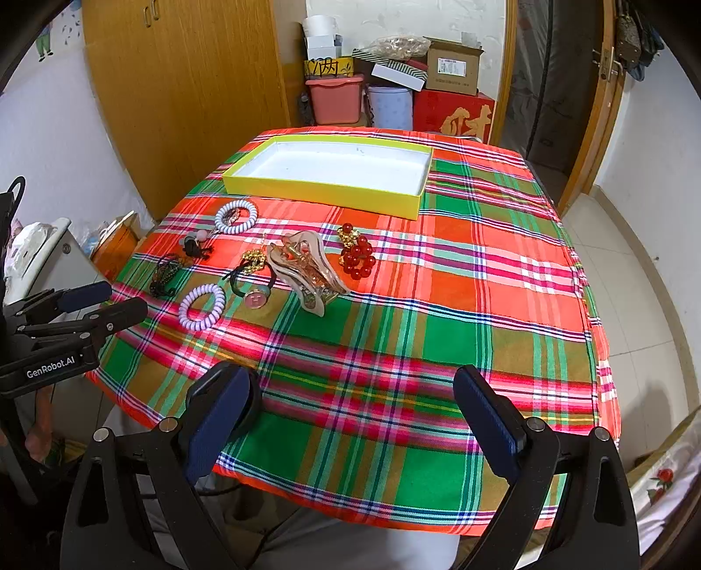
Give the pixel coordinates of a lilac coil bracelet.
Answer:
(203, 307)

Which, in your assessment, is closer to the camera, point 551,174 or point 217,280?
point 217,280

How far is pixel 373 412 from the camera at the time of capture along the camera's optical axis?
0.568ft

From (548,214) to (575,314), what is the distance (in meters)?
0.170

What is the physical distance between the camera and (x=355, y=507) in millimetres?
132

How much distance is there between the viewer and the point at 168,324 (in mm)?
225

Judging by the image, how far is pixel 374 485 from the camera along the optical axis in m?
0.142

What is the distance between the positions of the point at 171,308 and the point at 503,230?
0.381 meters

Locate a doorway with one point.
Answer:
(561, 88)

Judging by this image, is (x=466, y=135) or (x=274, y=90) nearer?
(x=274, y=90)

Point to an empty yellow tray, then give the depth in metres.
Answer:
(324, 191), 0.300 metres

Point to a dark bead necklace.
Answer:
(164, 274)

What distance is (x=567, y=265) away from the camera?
239 millimetres

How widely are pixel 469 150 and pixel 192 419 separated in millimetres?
536

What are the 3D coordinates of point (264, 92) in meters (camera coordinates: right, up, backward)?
(-0.266, 0.637, -0.644)

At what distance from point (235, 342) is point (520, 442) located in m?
0.213

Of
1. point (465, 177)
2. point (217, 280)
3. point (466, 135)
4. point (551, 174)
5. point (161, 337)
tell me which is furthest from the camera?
point (551, 174)

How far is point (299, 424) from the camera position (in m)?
0.170

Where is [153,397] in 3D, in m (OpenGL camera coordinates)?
(-0.172, -0.091, -0.177)

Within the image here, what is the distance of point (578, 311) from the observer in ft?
0.677

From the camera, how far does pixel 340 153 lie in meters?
0.401

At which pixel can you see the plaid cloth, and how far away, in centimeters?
(438, 307), 22.2 centimeters

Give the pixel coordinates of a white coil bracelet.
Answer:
[235,217]
